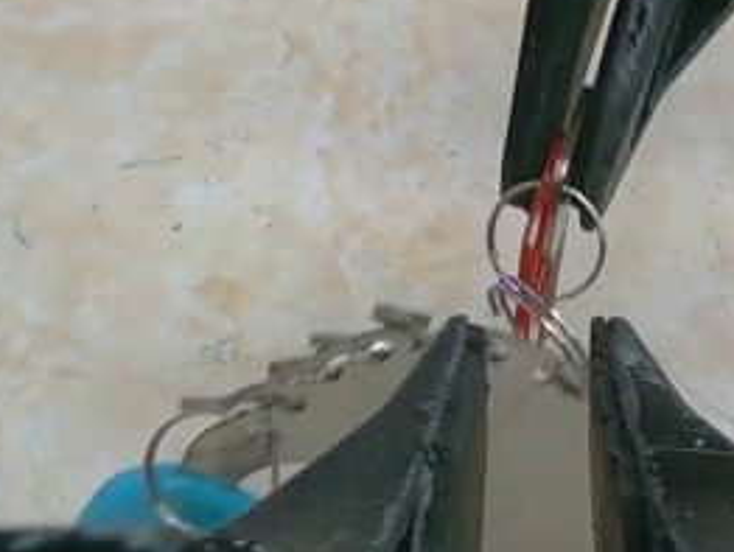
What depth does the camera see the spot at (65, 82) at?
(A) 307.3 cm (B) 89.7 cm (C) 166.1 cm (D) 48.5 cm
(D)
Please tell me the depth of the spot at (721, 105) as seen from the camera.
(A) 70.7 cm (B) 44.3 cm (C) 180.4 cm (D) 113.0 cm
(B)
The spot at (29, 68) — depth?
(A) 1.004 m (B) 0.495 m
(B)
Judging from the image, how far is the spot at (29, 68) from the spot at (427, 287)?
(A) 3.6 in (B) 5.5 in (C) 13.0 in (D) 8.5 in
(D)
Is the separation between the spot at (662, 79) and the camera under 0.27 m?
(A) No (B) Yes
(B)
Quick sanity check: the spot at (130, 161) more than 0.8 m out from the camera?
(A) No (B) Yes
(A)
